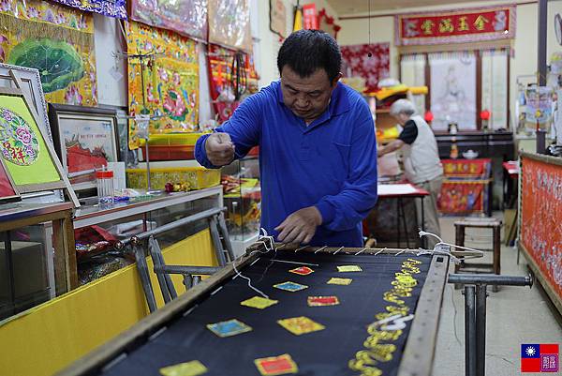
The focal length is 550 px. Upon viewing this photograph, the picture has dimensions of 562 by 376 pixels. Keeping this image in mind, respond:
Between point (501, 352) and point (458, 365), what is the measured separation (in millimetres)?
383

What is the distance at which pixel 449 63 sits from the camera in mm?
9516

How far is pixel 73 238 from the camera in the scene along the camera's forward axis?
193 centimetres

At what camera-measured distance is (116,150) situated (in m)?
3.10

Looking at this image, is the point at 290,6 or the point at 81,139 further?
the point at 290,6

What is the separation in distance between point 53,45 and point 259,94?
4.40 ft

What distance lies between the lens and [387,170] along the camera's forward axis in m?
6.42

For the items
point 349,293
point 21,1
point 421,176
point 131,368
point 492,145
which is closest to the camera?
point 131,368

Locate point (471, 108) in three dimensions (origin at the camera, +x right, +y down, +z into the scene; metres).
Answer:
(3.27, -1.37, 9.47)

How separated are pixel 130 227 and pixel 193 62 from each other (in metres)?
2.05

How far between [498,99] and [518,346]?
688 cm

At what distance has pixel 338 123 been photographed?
194cm

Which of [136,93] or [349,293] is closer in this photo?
[349,293]

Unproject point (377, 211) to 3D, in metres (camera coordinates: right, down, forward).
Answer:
(0.94, 0.23, 5.42)

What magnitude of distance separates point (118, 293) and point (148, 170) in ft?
3.47

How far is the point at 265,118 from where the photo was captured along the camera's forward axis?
1.99 metres

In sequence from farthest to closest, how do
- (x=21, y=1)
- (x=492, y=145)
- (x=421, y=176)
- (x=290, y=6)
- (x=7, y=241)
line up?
(x=492, y=145) → (x=290, y=6) → (x=421, y=176) → (x=21, y=1) → (x=7, y=241)

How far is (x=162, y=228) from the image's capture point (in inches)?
97.3

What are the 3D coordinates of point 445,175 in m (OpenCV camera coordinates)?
(2.65, -0.20, 8.90)

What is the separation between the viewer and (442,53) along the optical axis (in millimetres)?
9531

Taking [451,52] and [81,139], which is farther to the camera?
[451,52]

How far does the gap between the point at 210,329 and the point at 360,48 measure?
359 inches

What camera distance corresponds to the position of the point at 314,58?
1719 millimetres
